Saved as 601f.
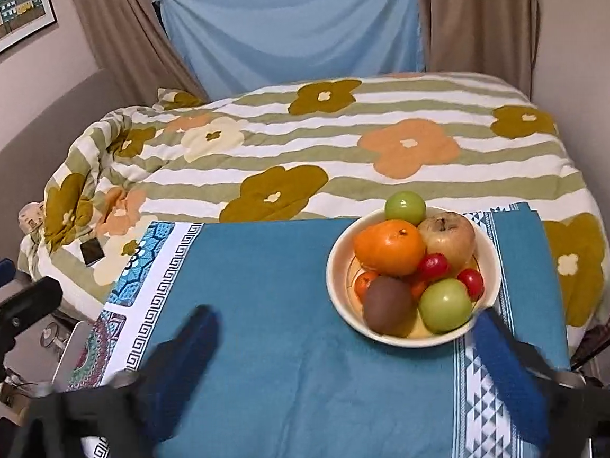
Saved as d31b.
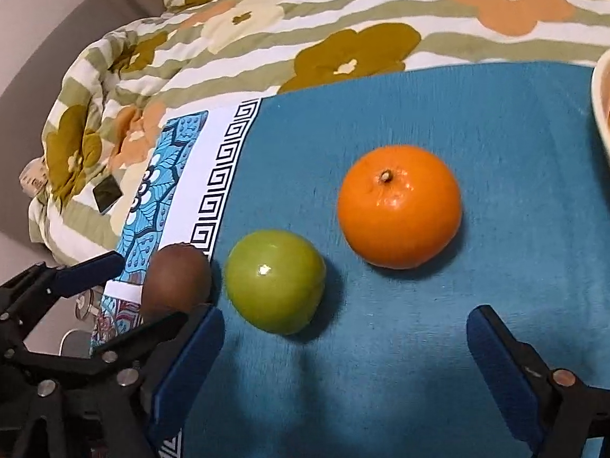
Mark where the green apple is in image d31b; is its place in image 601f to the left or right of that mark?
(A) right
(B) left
A
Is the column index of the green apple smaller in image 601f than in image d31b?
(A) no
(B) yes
A
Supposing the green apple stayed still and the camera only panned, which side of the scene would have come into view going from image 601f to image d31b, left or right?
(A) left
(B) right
B
